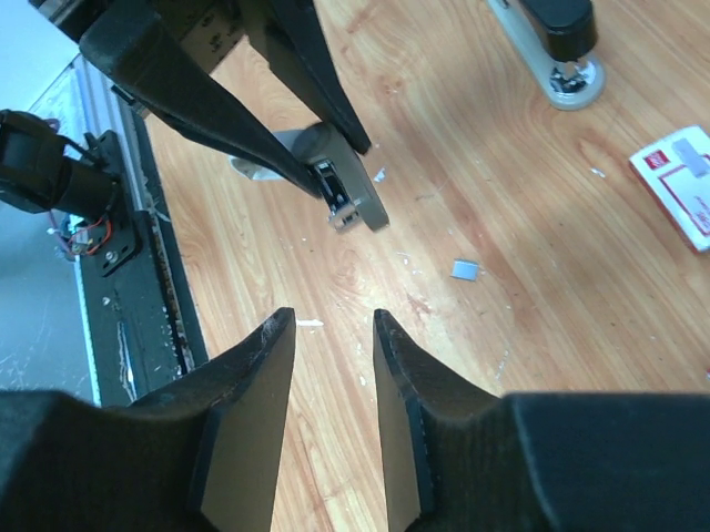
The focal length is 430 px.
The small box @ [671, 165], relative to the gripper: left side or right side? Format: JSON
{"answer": "right"}

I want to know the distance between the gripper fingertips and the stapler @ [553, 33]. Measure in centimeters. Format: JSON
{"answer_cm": 22.1}

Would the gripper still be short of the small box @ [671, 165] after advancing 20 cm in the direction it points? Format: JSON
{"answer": false}

